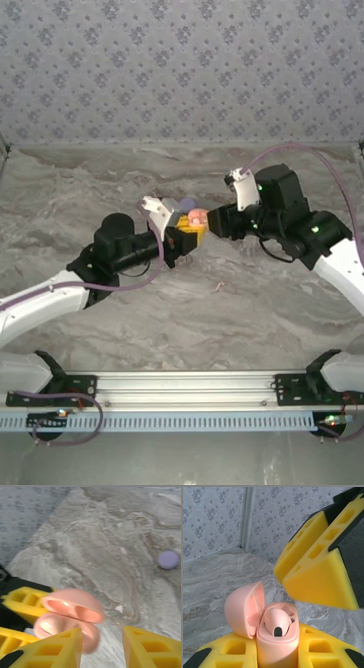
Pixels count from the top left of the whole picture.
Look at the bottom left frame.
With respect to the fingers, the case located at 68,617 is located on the left.
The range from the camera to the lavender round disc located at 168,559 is 0.370 m.
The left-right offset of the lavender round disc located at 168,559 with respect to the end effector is 0.172 m to the right.
